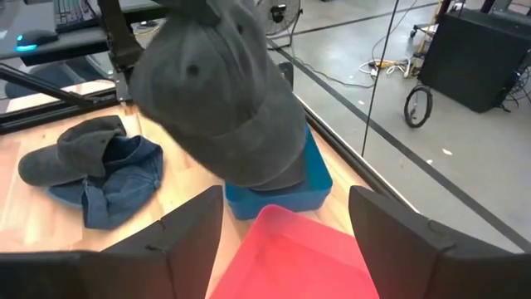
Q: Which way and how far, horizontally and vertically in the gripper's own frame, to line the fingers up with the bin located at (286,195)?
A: right by 2.8 centimetres / down by 17.0 centimetres
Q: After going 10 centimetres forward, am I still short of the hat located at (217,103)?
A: yes
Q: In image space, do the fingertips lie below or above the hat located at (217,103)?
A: below
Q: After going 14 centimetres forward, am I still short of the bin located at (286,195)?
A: yes
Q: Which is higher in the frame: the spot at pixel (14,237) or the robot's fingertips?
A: the robot's fingertips
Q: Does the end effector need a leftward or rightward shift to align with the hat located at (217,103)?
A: left
